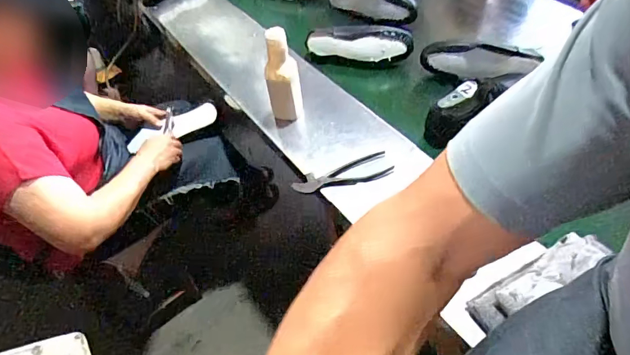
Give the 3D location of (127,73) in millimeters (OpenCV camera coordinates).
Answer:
(-917, -508, 2143)

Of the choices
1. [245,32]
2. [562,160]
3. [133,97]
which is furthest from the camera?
[133,97]

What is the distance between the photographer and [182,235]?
1.23 meters

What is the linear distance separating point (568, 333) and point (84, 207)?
2.745 feet

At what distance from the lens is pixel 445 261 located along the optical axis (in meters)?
0.28

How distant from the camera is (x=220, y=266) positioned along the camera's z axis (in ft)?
4.41

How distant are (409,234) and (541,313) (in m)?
0.35

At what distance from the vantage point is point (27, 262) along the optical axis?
3.479ft

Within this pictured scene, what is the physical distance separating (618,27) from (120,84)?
7.527 feet

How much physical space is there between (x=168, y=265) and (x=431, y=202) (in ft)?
3.67

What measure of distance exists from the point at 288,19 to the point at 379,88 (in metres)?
0.37

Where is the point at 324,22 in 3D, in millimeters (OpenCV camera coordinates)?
(27, -454, 1295)

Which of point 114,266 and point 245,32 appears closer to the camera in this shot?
point 114,266

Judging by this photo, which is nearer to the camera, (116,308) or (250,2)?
(116,308)

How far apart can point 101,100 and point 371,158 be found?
0.72m

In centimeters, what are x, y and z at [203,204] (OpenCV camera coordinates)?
(-30.9, 7.6, 121.5)

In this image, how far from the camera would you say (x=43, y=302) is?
111.3cm

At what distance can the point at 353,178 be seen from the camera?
0.86 m

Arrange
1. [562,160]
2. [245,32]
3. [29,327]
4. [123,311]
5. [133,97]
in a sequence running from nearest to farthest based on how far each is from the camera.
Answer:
[562,160] → [29,327] → [123,311] → [245,32] → [133,97]

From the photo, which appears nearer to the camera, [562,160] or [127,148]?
[562,160]

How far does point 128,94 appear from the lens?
7.416 feet

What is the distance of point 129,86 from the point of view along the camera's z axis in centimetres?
221.8

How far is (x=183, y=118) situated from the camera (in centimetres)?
118.1
